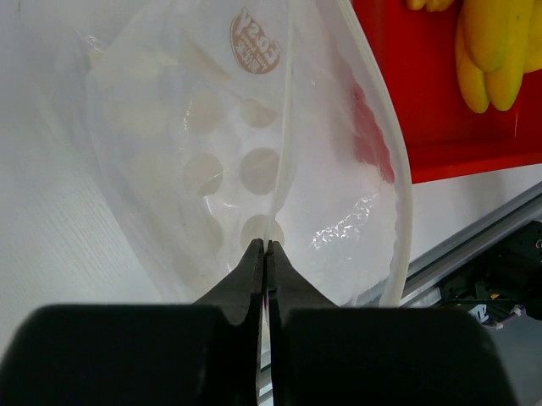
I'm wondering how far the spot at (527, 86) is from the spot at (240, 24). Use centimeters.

38.1

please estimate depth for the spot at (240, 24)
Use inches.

11.4

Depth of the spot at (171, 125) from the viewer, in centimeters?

29.3

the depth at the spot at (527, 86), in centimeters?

42.2

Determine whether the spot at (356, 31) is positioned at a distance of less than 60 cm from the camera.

Yes

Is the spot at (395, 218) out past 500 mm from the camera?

No

